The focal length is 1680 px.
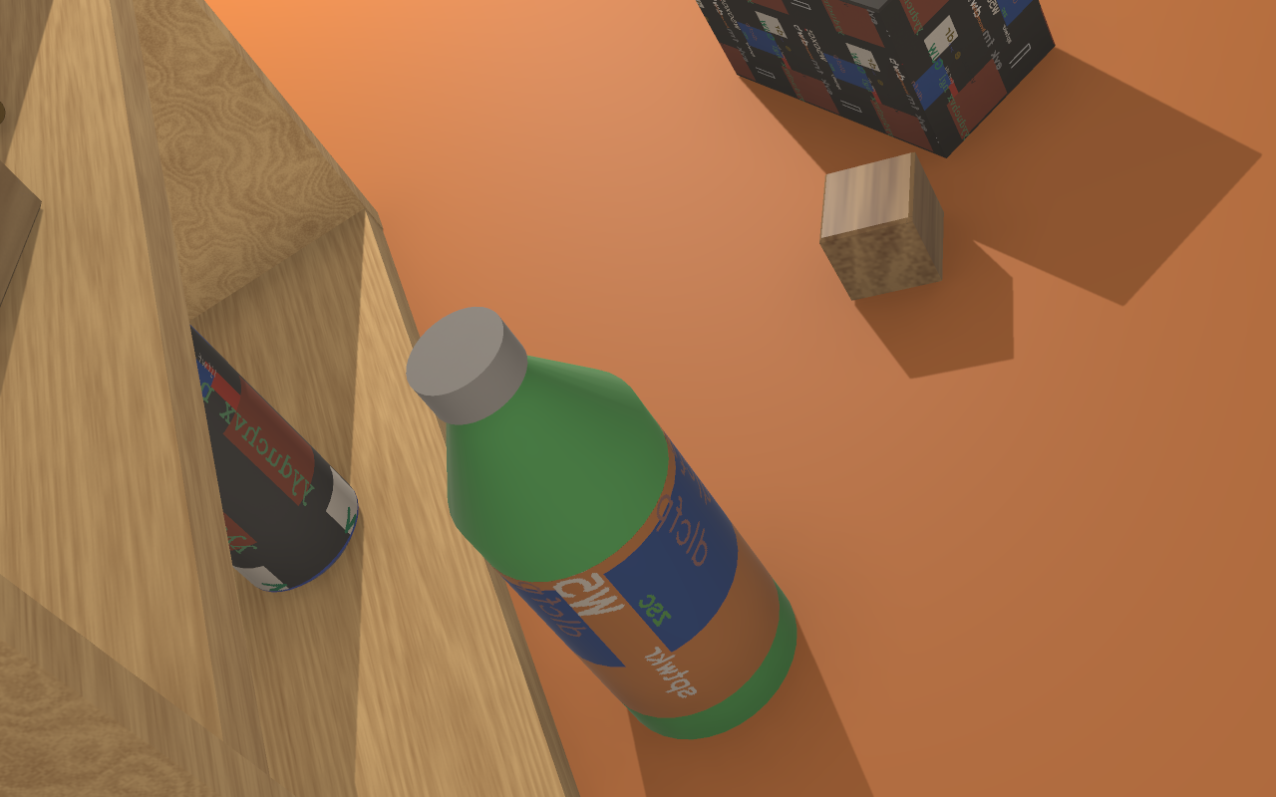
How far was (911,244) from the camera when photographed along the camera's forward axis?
1.947 ft

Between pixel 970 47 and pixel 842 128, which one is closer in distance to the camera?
pixel 970 47

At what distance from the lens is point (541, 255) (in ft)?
2.38

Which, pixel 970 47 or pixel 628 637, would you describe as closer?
pixel 628 637

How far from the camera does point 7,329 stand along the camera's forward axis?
1.517 ft

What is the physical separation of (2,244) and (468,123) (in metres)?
0.36

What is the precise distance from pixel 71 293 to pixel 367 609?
19.8 cm

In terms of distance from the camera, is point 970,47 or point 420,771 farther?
point 970,47

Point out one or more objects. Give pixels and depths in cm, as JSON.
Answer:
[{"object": "cube", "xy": [882, 227], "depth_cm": 58.9}]

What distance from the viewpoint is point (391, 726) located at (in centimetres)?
57.6

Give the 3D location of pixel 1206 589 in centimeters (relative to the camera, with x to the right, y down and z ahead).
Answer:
(16.5, 5.5, 48.5)

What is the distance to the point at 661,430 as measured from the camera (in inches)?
19.04

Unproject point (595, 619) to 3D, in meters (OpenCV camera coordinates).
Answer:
(-0.012, 0.064, 0.483)

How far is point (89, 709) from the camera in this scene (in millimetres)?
287

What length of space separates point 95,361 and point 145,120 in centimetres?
12.2

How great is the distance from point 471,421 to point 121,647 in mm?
119

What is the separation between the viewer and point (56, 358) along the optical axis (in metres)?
0.44

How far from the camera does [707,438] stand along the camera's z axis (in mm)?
613
